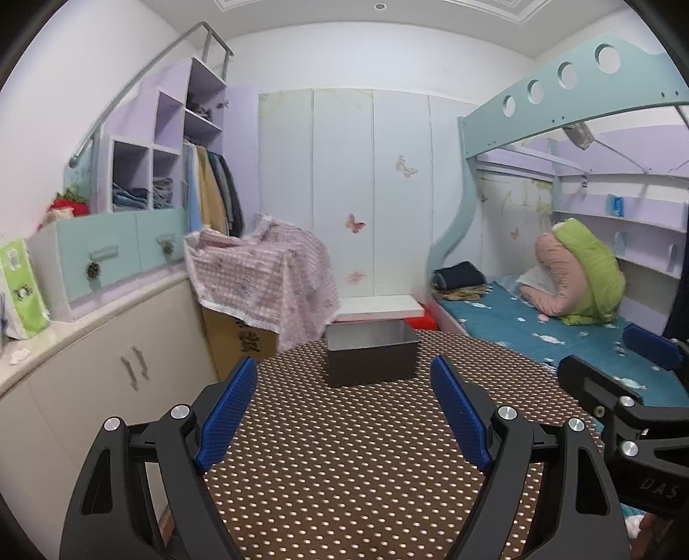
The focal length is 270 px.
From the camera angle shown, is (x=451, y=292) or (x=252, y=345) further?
(x=451, y=292)

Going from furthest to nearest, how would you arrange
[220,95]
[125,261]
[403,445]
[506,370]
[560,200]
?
1. [560,200]
2. [220,95]
3. [125,261]
4. [506,370]
5. [403,445]

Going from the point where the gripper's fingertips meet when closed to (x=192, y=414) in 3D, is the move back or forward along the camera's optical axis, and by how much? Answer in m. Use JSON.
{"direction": "back", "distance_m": 0.060}

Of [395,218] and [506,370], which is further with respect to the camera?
[395,218]

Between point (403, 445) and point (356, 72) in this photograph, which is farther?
point (356, 72)

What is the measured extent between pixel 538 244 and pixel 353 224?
1.26 meters

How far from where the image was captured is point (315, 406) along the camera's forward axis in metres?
0.35

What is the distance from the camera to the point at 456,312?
140.0cm

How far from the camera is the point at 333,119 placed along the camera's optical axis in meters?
1.53

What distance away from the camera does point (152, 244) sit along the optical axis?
2.852ft

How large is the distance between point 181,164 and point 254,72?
3.378 feet

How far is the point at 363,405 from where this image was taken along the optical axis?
0.35 metres

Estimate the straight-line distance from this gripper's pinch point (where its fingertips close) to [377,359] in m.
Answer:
0.27

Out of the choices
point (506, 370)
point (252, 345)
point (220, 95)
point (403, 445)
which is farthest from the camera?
point (220, 95)

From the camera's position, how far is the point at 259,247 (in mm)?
1070

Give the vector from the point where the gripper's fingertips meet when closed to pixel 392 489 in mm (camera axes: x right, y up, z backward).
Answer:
(48, -170, -82)

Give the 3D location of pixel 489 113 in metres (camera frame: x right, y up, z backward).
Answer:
(0.818, 0.995, -1.103)

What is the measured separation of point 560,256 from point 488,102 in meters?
0.98

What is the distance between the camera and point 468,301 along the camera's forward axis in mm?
1550

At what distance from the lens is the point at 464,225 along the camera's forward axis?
1.71 m

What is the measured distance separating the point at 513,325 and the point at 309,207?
4.678ft

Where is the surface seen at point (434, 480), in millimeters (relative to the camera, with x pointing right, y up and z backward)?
(94, -202, -217)

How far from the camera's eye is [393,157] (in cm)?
160.9

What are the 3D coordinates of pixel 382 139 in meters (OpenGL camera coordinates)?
(0.247, 1.002, -1.573)

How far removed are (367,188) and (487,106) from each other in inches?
37.85

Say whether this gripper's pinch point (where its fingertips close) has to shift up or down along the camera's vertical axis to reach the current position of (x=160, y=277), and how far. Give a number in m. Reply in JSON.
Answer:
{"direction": "up", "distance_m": 0.083}

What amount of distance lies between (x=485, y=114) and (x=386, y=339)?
149.2cm
